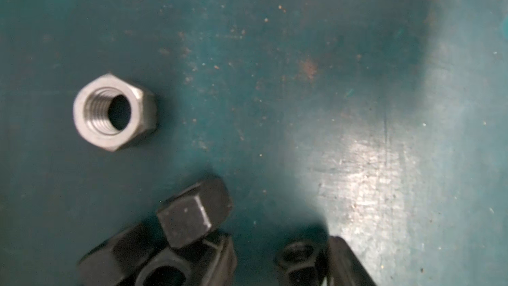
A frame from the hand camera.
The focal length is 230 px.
<question>The small black nut at column 116, row 259 width? Measure in mm. Digits only.</question>
<answer>13</answer>
